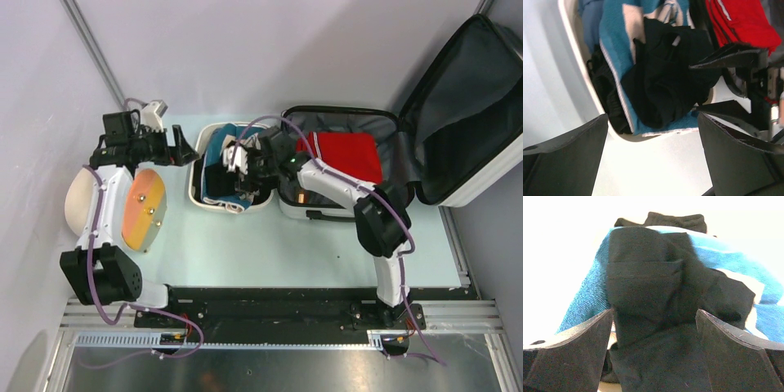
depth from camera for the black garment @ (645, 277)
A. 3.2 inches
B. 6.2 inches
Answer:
B
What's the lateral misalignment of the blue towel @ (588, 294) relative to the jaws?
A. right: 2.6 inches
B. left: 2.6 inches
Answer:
B
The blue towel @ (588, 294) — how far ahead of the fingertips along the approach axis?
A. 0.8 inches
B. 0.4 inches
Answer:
A
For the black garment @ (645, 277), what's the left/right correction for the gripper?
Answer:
Left: 0.3 inches.
